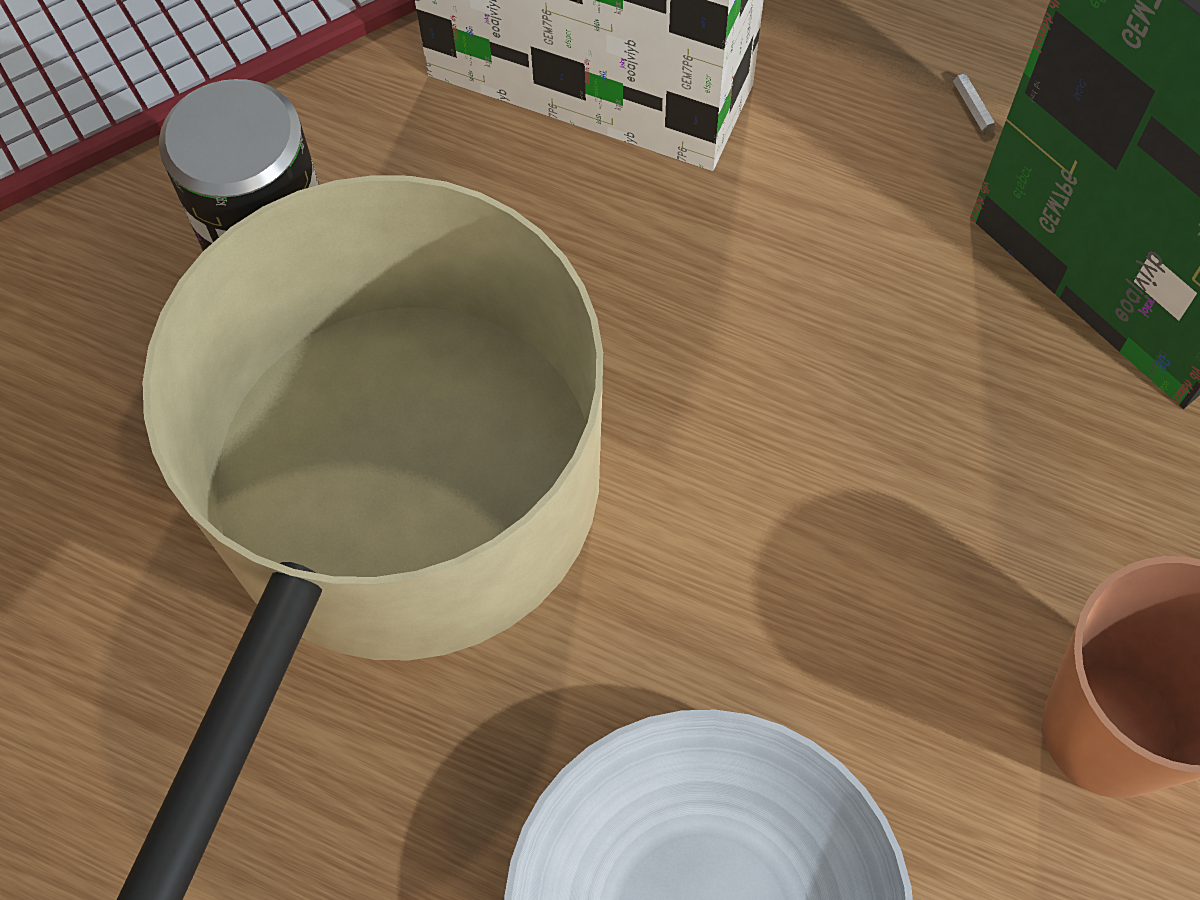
Q: Camera distance of pixel (229, 162)?
A: 0.715 meters from the camera.
Q: Please identify which of pixel (419, 581) and the pot at (367, 444) is nearest the camera.
A: Pixel (419, 581) is closest.
Q: Camera distance of the cup at (1131, 683)?
A: Roughly 0.729 meters from the viewpoint.
Q: depth from camera for pixel (401, 866)
A: It's 0.702 meters away.
Q: Not the pixel distance, the real one: how far is pixel (355, 618) from the cup at (1131, 683)?
A: Looks like 0.360 meters.
Q: Distance of pixel (631, 16) from the lens?
A: I'd estimate 0.769 meters.
